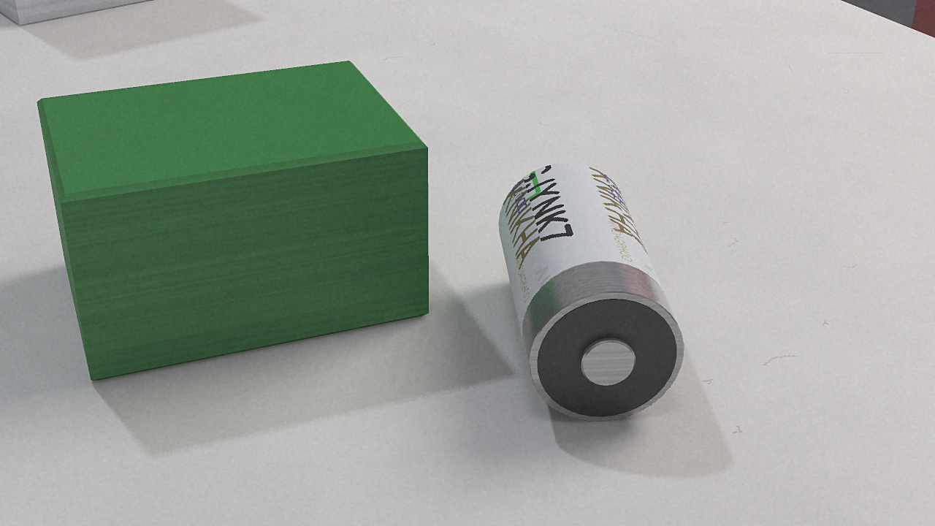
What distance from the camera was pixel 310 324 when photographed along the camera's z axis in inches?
8.89

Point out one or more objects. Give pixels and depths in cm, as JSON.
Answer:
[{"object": "battery", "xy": [586, 295], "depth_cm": 19.4}]

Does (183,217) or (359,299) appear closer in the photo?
(183,217)

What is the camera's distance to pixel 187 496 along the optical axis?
189 mm

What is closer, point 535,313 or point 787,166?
point 535,313

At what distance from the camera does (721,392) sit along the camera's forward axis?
215mm

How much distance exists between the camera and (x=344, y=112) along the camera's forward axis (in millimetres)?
229

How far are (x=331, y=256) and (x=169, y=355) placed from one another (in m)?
0.034

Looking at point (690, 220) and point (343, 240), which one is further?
point (690, 220)

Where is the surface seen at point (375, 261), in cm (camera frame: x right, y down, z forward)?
(-1.7, 0.0, 22.5)

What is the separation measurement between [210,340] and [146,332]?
12 millimetres

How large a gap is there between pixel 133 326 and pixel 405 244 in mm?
51

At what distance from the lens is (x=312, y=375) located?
21.8 cm

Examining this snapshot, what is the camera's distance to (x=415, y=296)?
23.2 centimetres

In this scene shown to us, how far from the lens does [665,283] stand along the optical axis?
9.77 inches

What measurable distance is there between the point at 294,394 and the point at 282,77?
69 mm

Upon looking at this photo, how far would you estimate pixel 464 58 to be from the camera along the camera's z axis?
1.190 ft

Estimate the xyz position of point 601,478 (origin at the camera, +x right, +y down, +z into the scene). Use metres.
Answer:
(0.022, 0.035, 0.194)
